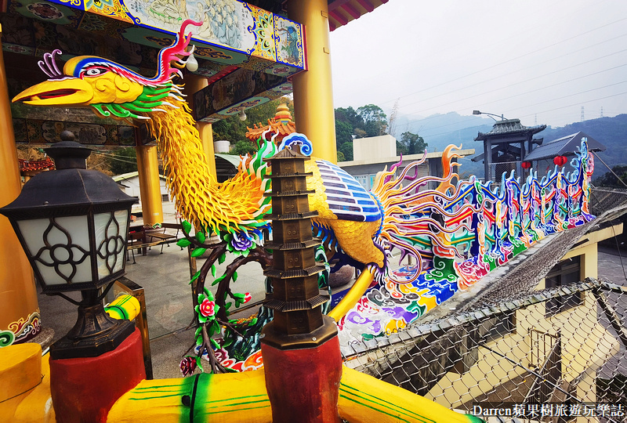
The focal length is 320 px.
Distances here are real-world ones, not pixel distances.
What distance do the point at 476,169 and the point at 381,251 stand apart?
81199mm

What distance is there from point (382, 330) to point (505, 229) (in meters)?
3.06

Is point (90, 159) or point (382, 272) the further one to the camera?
point (90, 159)

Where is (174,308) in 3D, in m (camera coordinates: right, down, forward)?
(-1.95, 1.36, 4.46)

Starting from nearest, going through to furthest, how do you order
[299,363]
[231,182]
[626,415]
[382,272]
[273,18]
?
[299,363] < [626,415] < [231,182] < [382,272] < [273,18]

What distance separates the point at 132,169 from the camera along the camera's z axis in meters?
18.1

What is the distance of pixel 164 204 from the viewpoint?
18.1 meters

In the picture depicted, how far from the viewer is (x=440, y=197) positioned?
14.1ft

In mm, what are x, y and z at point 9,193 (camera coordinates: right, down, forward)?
(-2676, -162, 2799)

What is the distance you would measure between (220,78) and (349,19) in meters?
2.89

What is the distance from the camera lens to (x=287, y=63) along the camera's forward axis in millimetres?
4707

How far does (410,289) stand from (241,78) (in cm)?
501

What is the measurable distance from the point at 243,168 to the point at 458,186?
9.67ft

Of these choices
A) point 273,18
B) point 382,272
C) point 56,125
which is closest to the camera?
point 382,272

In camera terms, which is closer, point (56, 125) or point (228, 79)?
point (228, 79)

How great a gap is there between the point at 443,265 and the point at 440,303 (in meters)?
0.67

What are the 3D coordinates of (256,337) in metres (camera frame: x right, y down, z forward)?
(-0.51, 1.12, 2.83)

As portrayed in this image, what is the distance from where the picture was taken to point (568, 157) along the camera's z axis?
14945mm

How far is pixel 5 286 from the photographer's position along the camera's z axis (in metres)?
2.74

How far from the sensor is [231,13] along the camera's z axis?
406 cm

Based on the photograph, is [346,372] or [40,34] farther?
[40,34]

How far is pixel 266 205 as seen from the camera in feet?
9.45

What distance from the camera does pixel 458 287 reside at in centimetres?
398
